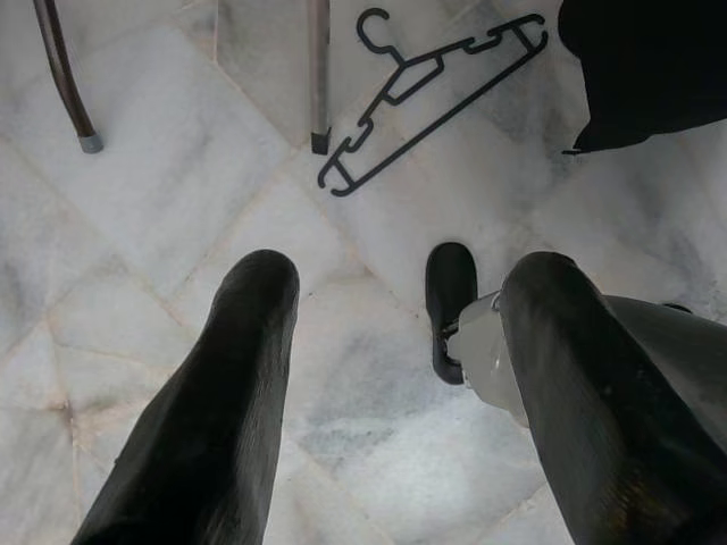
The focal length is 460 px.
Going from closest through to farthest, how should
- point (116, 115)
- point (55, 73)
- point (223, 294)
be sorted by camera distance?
point (223, 294)
point (55, 73)
point (116, 115)

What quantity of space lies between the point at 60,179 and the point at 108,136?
9.2 centimetres

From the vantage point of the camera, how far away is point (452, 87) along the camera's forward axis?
0.610 m

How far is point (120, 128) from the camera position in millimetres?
626

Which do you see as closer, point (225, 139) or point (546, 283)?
point (546, 283)

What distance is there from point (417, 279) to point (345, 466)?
0.924 feet

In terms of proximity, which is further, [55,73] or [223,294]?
[55,73]

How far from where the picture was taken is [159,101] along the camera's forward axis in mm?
622

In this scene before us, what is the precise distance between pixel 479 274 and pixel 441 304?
73 mm

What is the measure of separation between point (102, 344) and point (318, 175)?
1.294ft

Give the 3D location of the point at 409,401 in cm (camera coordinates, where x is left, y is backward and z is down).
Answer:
(-6.0, -63.8, 17.4)

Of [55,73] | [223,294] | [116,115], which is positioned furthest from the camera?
[116,115]

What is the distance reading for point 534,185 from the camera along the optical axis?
2.022 feet

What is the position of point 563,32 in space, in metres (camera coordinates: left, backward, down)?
(-0.256, -0.592, -0.317)

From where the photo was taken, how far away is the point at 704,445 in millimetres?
58

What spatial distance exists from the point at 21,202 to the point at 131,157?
0.172m

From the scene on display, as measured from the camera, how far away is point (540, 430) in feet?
0.275

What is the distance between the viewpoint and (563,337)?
7.6cm

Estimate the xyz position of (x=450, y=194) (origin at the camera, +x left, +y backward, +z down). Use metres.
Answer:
(-0.113, -0.620, -0.110)

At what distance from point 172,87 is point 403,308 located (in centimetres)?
43.7

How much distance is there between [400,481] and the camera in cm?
64.5

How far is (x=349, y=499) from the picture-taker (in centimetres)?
65.0

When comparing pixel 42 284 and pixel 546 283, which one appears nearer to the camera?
pixel 546 283
